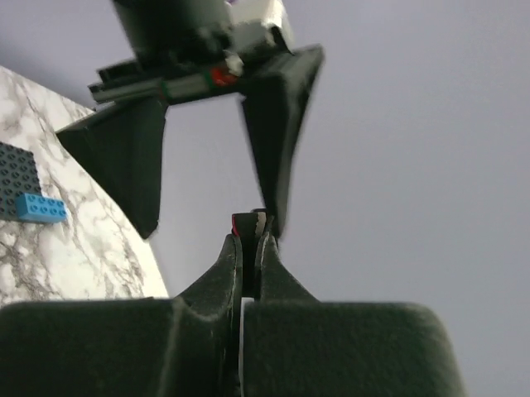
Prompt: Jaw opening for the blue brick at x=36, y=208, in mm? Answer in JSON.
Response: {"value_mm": 38}

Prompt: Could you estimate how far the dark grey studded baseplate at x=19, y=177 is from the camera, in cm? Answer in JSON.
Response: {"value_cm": 48.2}

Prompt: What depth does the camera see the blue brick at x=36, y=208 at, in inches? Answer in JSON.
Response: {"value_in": 18.1}

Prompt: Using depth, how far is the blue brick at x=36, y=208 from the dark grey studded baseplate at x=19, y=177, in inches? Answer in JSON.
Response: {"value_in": 2.6}

